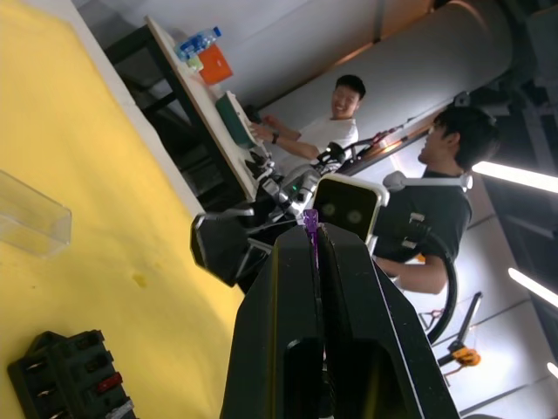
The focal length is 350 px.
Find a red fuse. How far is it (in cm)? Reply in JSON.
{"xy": [115, 380], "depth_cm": 21.2}
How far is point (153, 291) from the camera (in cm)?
36.3
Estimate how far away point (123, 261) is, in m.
0.342
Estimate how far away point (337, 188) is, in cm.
22.4
